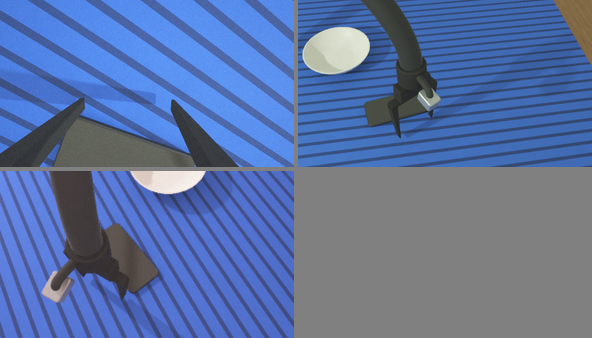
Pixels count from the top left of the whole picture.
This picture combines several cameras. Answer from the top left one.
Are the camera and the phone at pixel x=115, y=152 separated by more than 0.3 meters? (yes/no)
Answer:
no
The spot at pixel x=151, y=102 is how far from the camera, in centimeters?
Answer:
I'd say 18.1 centimeters.
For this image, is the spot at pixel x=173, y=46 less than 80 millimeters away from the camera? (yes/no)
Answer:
no
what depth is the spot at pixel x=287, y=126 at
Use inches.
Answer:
Approximately 8.1 inches.
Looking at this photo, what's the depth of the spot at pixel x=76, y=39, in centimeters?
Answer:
Approximately 15.8 centimeters.
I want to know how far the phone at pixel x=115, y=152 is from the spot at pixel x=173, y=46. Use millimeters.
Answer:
Close to 135 millimeters.
